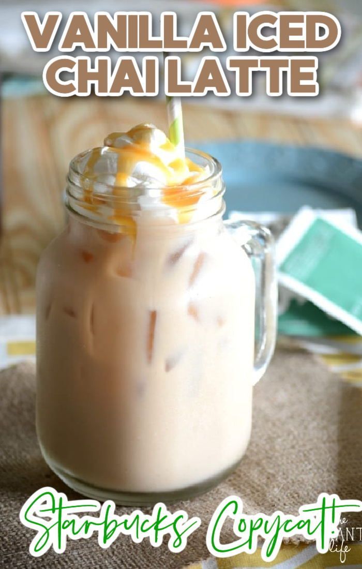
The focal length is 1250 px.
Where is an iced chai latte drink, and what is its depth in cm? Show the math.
Position in the image: (148, 324)
Endpoints: (142, 503), (153, 127)
Size in the image = √((153 − 142)² + (503 − 127)²) = 376 px
Physical size ≈ 14.7 cm
Distance from the camera = focal length × physical size ÷ size in the image = 1250 × 14.7 ÷ 376 = 48.9 cm
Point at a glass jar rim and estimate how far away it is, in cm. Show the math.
Position in the image: (139, 189)
Endpoints: (66, 180), (221, 176)
Size in the image = √((221 − 66)² + (180 − 176)²) = 155 px
Physical size ≈ 6.0 cm
Distance from the camera = focal length × physical size ÷ size in the image = 1250 × 6.0 ÷ 155 = 48.4 cm
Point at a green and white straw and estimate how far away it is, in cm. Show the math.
Position in the image: (176, 124)
Endpoints: (171, 96), (180, 157)
Size in the image = √((180 − 171)² + (157 − 96)²) = 62 px
Physical size ≈ 2.4 cm
Distance from the camera = focal length × physical size ÷ size in the image = 1250 × 2.4 ÷ 62 = 48.4 cm
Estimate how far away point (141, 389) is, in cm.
48.6
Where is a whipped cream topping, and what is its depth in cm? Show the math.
Position in the image: (145, 176)
Endpoints: (77, 166), (217, 191)
Size in the image = √((217 − 77)² + (191 − 166)²) = 142 px
Physical size ≈ 5.4 cm
Distance from the camera = focal length × physical size ÷ size in the image = 1250 × 5.4 ÷ 142 = 47.5 cm
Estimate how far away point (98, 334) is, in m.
0.480
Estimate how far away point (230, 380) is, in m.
0.509
